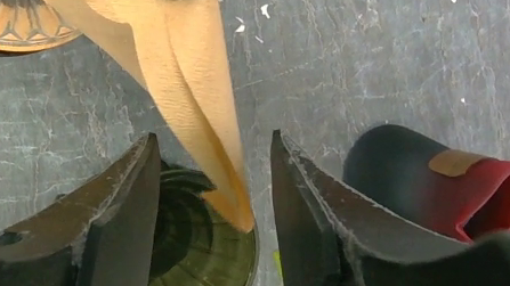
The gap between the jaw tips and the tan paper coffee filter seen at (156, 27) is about 2.0 in.
